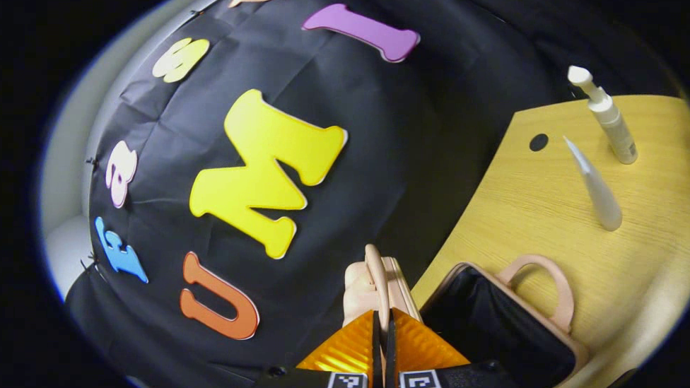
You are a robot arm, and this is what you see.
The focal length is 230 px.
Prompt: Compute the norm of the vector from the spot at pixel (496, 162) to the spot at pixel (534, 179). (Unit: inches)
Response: 5.6 in

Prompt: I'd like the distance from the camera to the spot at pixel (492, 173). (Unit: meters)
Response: 0.459 m

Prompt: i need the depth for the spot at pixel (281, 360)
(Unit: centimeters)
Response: 50.2 cm

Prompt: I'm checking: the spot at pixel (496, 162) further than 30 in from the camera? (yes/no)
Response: no

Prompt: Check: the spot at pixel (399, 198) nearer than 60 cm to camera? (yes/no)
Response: yes

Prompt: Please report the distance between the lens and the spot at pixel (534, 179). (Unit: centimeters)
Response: 32.7 cm

